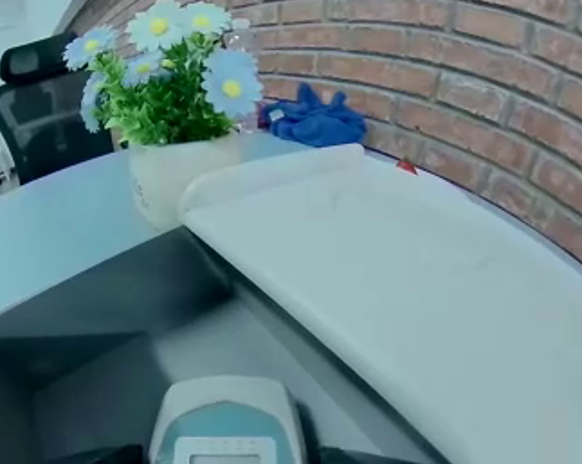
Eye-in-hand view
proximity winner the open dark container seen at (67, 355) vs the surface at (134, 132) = The open dark container seen at (67, 355)
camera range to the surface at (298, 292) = 3.4 inches
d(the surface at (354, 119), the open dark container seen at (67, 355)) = 22.4 inches
